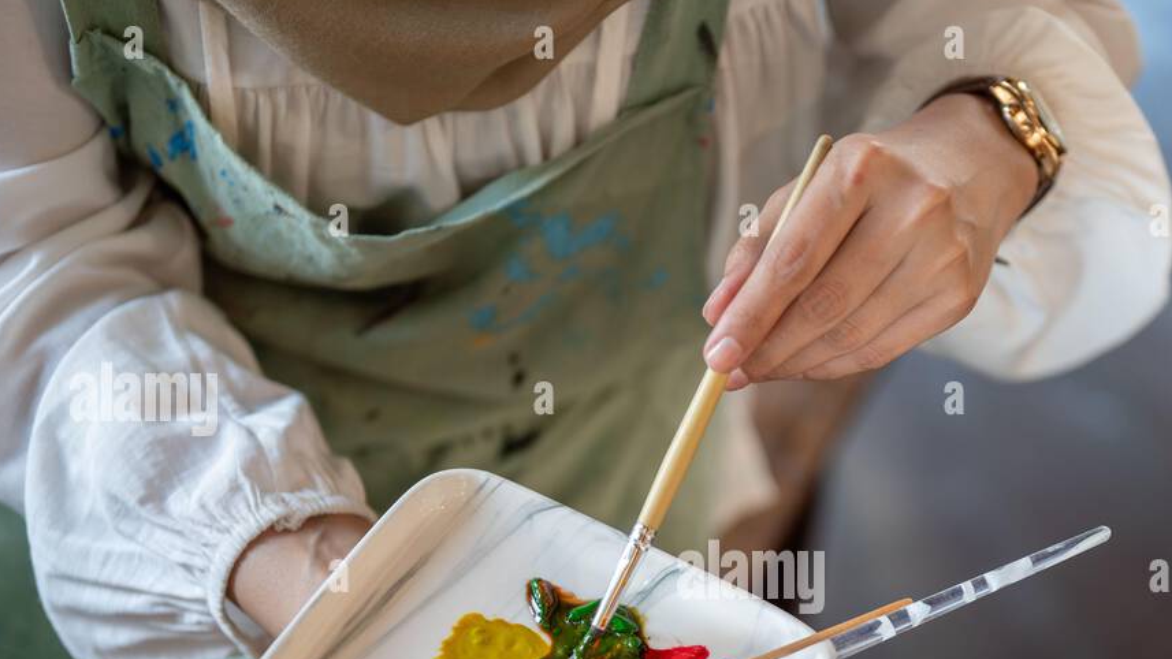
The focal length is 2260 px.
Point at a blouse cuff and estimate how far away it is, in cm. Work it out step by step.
Pixel: (248, 533)
Edge pixels: (215, 621), (311, 492)
Apparent span = sqrt((311 - 215)^2 + (621 - 492)^2) = 161 px
Real span: about 6.2 cm
Distance = focal length * real span / apparent span = 2260 * 6.2 / 161 = 87.0 cm
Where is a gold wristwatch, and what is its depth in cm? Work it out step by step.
Pixel: (1023, 123)
Edge pixels: (983, 77), (1059, 177)
Apparent span = sqrt((1059 - 983)^2 + (177 - 77)^2) = 126 px
Real span: about 5.3 cm
Distance = focal length * real span / apparent span = 2260 * 5.3 / 126 = 95.1 cm
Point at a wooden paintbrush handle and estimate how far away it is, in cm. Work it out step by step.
Pixel: (710, 384)
Edge pixels: (646, 527), (823, 136)
Apparent span = sqrt((823 - 646)^2 + (527 - 136)^2) = 429 px
Real span: about 16.2 cm
Distance = focal length * real span / apparent span = 2260 * 16.2 / 429 = 85.3 cm
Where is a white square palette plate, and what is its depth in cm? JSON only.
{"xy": [400, 651], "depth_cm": 84.3}
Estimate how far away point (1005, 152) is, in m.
0.951
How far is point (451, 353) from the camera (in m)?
1.010
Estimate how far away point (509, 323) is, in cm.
101.2
